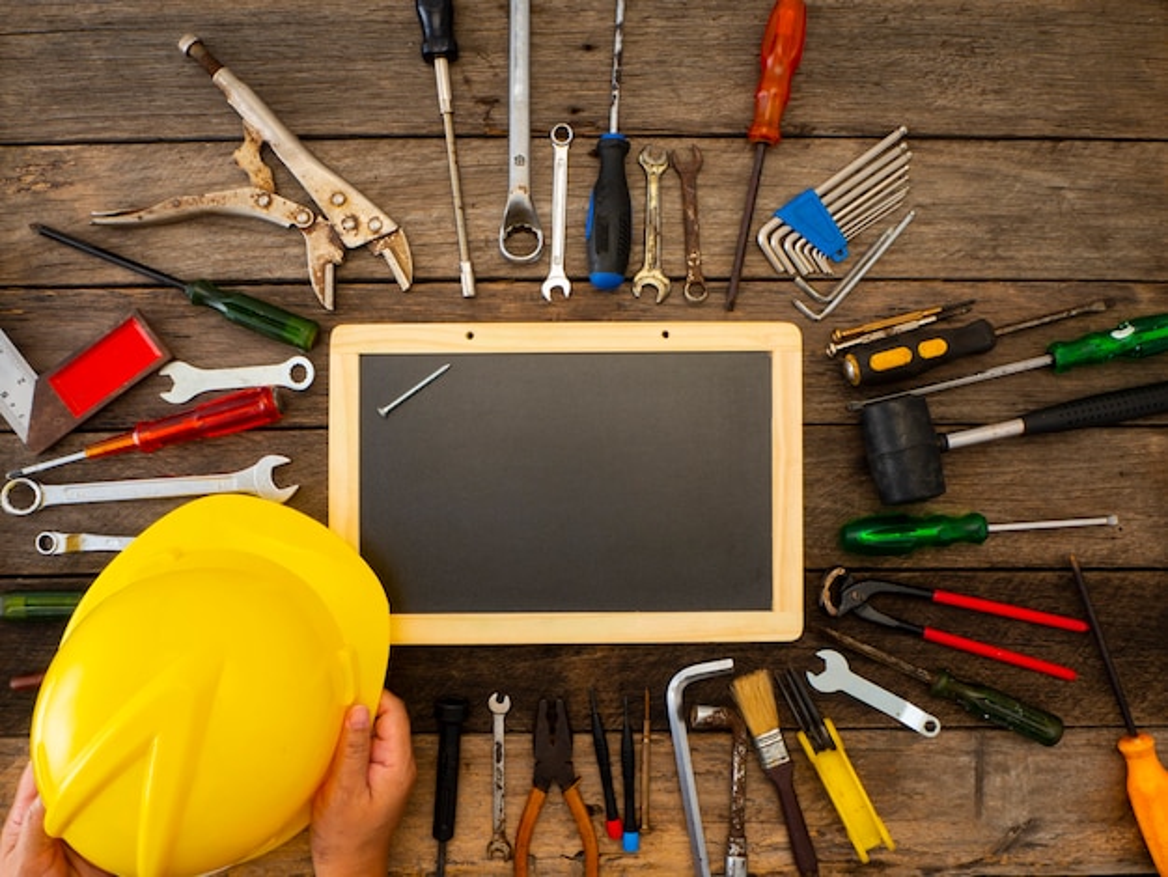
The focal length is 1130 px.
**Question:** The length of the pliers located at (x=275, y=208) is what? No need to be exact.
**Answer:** 25 cm.

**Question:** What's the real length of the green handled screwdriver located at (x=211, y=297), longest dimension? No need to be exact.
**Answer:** 23 cm.

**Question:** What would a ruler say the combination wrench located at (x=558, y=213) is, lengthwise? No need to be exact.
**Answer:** 14 cm.

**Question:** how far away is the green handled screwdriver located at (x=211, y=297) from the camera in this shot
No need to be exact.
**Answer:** 85 cm.

